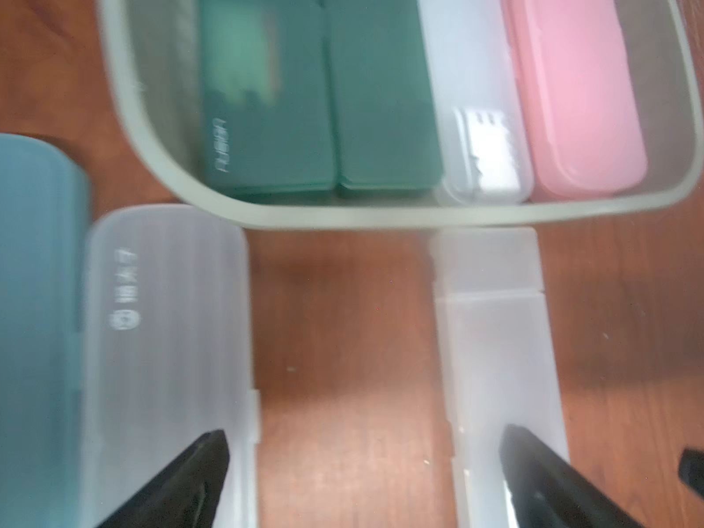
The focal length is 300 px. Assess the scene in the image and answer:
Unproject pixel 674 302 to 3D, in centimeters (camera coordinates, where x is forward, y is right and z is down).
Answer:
(24.1, 28.3, 3.1)

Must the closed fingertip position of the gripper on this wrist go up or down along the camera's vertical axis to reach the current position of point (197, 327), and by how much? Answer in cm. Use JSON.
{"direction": "up", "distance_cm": 2.0}

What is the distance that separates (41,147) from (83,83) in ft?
0.15

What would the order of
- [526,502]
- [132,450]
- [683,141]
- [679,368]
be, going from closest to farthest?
[526,502] → [132,450] → [683,141] → [679,368]

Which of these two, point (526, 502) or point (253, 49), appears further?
point (253, 49)

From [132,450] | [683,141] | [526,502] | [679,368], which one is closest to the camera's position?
[526,502]

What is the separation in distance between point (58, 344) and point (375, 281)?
0.550ft

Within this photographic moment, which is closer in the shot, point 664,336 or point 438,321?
point 438,321

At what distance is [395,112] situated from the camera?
19.2cm

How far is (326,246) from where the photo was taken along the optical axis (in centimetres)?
19.5

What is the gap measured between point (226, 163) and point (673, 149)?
0.957ft

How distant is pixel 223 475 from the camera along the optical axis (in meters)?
0.09

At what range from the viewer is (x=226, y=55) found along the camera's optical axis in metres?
0.17

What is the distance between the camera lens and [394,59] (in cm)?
19.9

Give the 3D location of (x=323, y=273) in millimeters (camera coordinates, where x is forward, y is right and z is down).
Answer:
(191, -18, 6)

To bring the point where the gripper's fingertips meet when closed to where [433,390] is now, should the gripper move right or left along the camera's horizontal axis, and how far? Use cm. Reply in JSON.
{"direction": "right", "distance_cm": 4.9}

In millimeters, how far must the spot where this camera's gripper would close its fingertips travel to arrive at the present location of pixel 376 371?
94

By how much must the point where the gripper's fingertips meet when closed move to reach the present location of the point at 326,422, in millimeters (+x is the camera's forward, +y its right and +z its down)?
(82, -20, 36)

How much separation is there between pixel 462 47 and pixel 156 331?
0.27m

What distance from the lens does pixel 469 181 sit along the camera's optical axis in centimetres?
19.9

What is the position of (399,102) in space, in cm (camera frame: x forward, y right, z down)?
(19.4, 3.2, -9.9)

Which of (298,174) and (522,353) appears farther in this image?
(522,353)

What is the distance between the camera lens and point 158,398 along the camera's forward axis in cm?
15.5

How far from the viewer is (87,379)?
15.4cm

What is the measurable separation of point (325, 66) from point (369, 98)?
0.106 ft

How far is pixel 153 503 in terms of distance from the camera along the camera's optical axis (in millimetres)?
64

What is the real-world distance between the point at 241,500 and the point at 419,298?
5.73 inches
